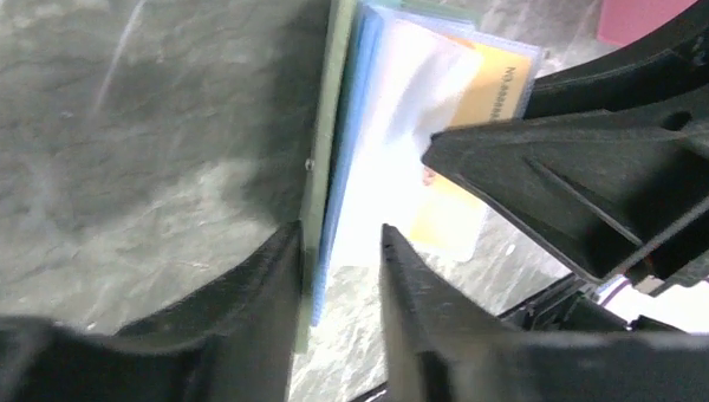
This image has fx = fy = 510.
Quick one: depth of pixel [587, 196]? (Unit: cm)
roughly 17.5 centimeters

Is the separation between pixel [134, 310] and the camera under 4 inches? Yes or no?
no

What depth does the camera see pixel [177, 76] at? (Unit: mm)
roughly 150 millimeters

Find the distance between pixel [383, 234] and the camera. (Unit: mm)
roughly 134 millimeters

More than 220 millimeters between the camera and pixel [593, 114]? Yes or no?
no

